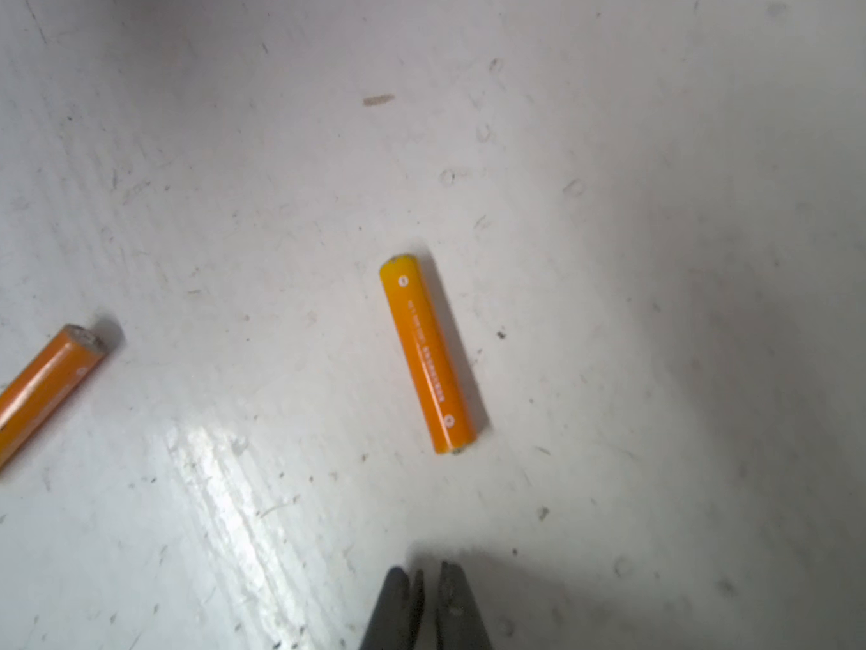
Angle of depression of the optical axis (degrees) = 80
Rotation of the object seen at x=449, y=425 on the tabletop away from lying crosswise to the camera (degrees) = 71
